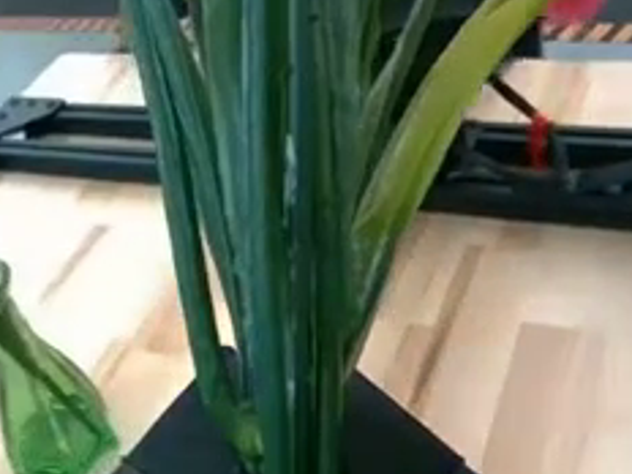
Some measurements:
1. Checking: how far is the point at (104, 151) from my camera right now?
about 676 millimetres
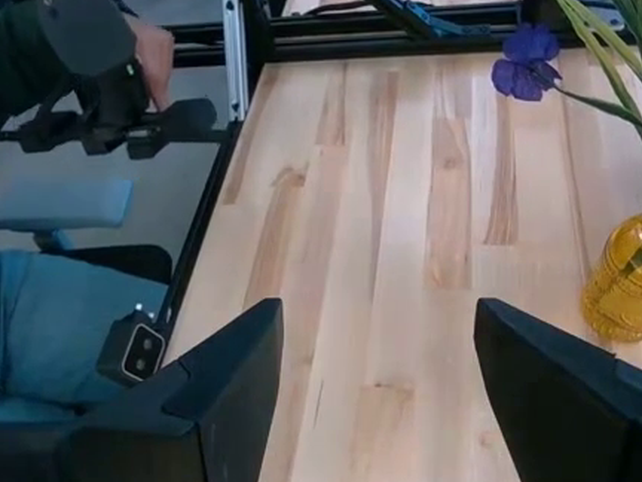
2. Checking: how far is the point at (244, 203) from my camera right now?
about 539 millimetres
